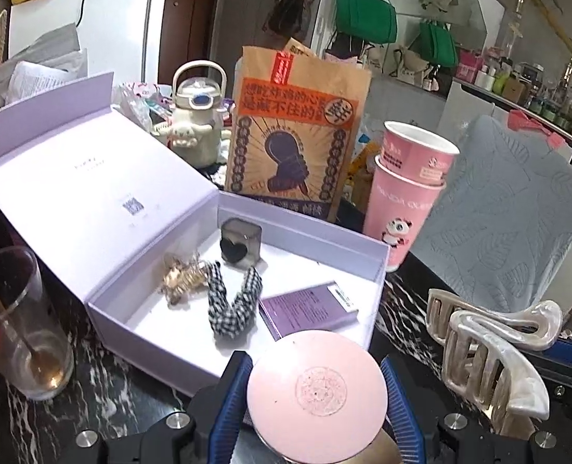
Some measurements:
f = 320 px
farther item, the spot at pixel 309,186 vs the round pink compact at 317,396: The spot at pixel 309,186
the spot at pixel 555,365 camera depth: 93 mm
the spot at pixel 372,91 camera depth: 2140 mm
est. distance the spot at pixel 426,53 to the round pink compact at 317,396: 2569 mm
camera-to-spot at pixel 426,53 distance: 1973 mm
